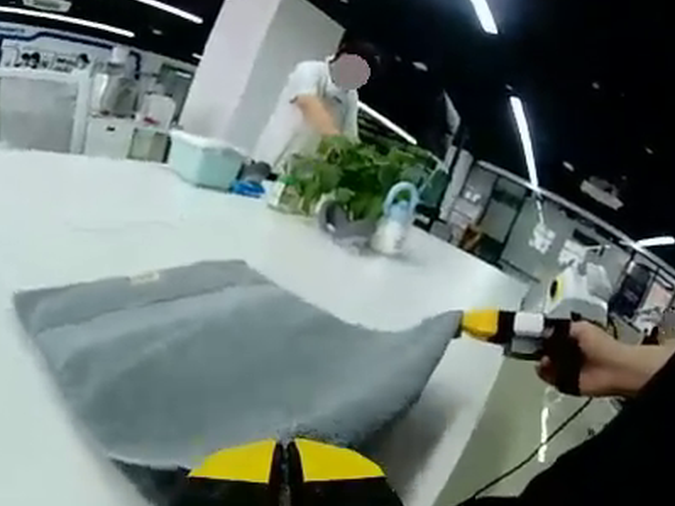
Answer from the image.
In this picture, how far from the camera is the grey towel seen at (212, 357)?
Approx. 1 foot
What is the distance between the camera and the spot at pixel (477, 75)?
Approx. 12 feet
How far apart are the spot at pixel (349, 0) and the grey towel seen at (212, 357) in real space, point to point?
Approx. 13 feet
Tell me the distance from the viewpoint to the spot at pixel (214, 107).
Approx. 11 feet
